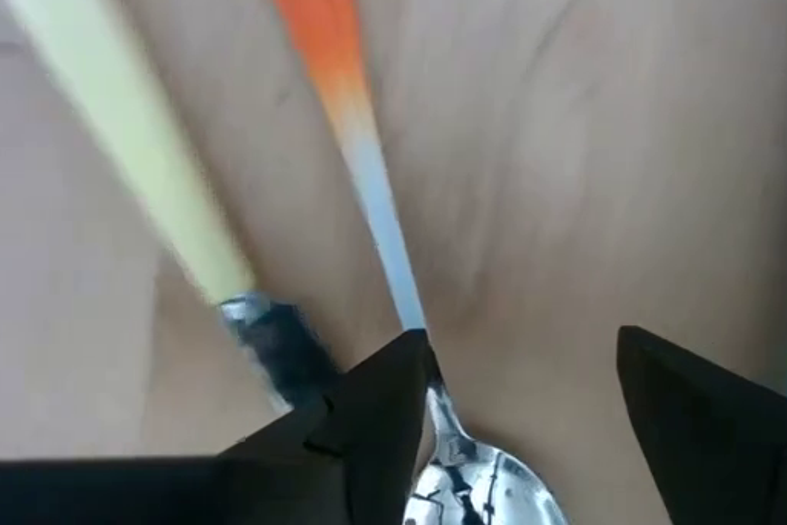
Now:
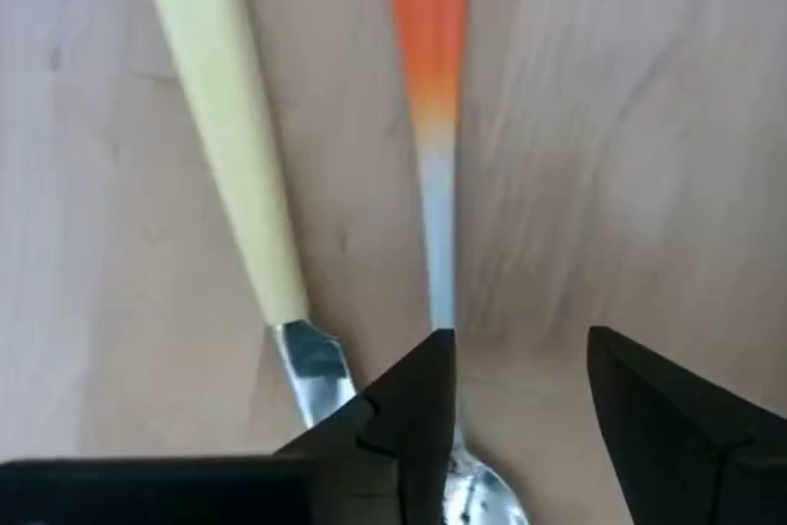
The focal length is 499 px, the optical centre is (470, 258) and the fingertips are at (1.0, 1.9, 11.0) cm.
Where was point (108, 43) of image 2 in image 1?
out of view
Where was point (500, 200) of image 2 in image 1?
[409, 165]
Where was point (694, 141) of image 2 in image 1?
[602, 100]
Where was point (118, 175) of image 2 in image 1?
out of view
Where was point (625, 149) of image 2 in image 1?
[533, 110]
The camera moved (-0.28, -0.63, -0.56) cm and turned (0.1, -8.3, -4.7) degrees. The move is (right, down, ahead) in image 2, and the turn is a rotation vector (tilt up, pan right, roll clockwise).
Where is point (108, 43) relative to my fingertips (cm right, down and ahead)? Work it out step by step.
Same point in image 1: out of view, so can't triangulate
Depth ≈ 12.1 cm
Right of the camera = (x − centre x) × depth ÷ focal length = (108 − 470) × 12.1 ÷ 499 = -8.8 cm
Down from the camera = (y − centre y) × depth ÷ focal length = (43 − 258) × 12.1 ÷ 499 = -5.2 cm
Offset = (right, down, depth) − fingertips = (-8.8, -5.2, 12.1) − (1.0, 1.9, 11.0) = (-9.8, -7.1, 1.1) cm
Between the fingers? no
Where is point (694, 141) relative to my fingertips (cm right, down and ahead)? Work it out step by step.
Same point in image 1: (602, 100)
Lens distortion: small
Corrected for the turn = (602, 100) rotated by (-0.1, 8.3, 4.7) degrees = (696, 108)
Shift in y = 108 − 141 = -33 px
Pixels from centre = 108 − 258 = -150 px
Depth = (focal length × move down − pixels from centre × move ahead) ÷ shift = (499 × (-0.63) − (-150) × (-0.56)) ÷ (-33) = (-314.37 − 84) ÷ (-33) = -398.37 ÷ (-33) = 12.1 cm
Right of the camera = (x − centre x) × depth ÷ focal length = (694 − 470) × 12.1 ÷ 499 = 5.4 cm
Down from the camera = (y − centre y) × depth ÷ focal length = (141 − 258) × 12.1 ÷ 499 = -2.8 cm
Offset = (right, down, depth) − fingertips = (5.4, -2.8, 12.1) − (1.0, 1.9, 11.0) = (4.4, -4.7, 1.1) cm
Between the fingers? no
